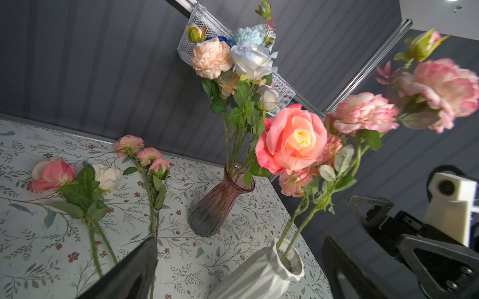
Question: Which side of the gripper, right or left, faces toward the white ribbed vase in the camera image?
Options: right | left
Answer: right

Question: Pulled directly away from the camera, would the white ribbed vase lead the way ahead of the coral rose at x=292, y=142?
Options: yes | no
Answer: yes

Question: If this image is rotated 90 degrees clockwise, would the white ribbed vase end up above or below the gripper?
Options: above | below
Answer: below

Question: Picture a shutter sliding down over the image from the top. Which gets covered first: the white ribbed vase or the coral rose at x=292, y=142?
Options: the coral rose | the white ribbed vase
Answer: the coral rose

